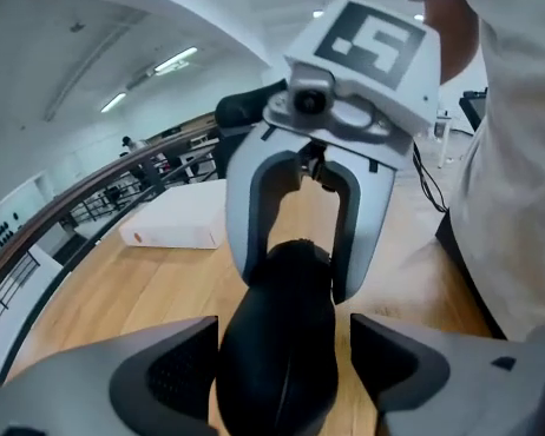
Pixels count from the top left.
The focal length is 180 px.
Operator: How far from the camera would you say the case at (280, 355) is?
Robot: ~7.1 centimetres.
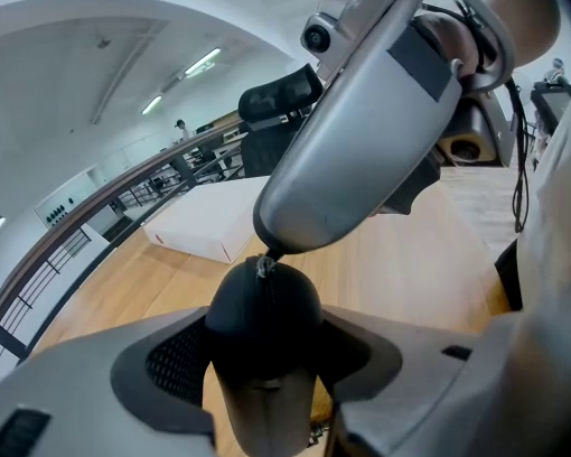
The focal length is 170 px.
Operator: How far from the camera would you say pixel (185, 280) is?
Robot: ~27.3 centimetres.
